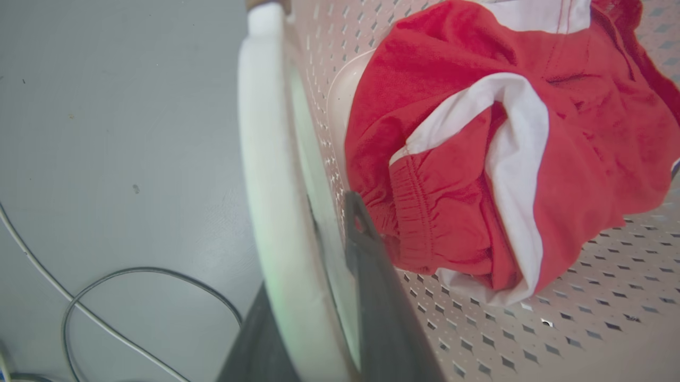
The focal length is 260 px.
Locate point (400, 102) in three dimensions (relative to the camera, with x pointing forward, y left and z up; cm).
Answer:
(20.9, -5.0, 6.4)

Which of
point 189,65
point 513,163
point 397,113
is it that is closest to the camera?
point 513,163

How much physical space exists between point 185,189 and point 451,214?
0.39 meters

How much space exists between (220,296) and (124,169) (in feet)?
0.82

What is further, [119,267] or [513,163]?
[119,267]

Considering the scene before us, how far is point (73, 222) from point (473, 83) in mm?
582

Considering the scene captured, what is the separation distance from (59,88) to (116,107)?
99 mm

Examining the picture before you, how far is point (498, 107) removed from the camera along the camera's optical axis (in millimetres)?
177

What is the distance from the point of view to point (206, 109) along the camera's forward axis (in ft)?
1.30

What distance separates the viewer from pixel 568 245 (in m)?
0.18

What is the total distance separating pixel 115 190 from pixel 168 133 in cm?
12.5

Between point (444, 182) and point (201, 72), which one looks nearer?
point (444, 182)

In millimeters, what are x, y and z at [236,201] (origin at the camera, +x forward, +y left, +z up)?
(402, 158, -30)

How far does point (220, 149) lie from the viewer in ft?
1.31

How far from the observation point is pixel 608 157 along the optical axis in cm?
18.5

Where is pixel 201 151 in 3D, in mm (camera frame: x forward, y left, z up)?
(399, 211, 48)

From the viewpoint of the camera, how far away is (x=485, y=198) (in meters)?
0.18

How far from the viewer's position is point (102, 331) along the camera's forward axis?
392mm

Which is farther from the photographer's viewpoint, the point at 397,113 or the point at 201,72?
the point at 201,72

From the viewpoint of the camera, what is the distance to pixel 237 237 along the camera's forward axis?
0.41 m

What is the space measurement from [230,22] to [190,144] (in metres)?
0.19

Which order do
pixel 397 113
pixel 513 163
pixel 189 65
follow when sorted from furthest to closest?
pixel 189 65 > pixel 397 113 > pixel 513 163

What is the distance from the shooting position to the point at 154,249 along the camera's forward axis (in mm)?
406
